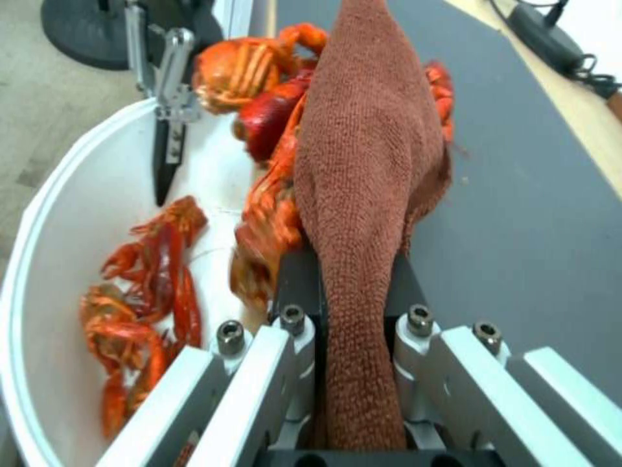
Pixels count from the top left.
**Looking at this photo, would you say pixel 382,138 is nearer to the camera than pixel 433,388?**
no

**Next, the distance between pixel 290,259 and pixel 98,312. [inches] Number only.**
7.2

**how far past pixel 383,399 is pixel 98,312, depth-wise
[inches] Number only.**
5.2

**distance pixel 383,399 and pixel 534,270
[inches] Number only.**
8.1

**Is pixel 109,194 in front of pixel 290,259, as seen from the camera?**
no

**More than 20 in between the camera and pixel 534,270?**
no

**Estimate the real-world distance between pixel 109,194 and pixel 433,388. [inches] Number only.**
10.0

